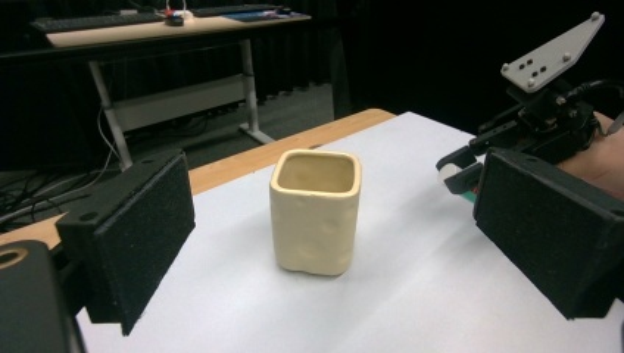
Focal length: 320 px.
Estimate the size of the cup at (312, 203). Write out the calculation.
True size ~ 12.5 cm
Edge pixels: (305, 272), (319, 152)
Size in pixels = sqrt((319 - 305)**2 + (272 - 152)**2) = 121 px
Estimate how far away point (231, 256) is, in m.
0.360
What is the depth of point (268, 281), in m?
0.331
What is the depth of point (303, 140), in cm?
63.8
